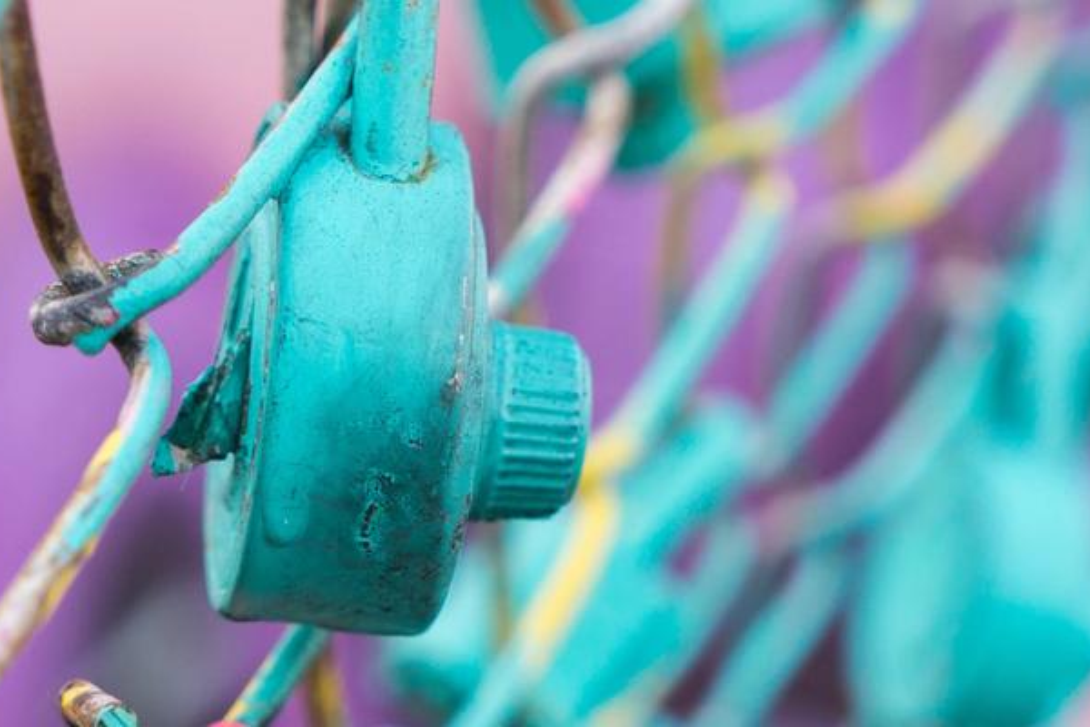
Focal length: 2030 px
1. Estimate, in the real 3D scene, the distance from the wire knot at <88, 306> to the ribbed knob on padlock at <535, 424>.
Roughly 51 mm.
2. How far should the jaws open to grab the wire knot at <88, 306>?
Roughly 8 mm.
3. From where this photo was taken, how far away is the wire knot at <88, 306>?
Roughly 175 mm.
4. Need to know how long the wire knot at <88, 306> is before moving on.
Roughly 13 mm.
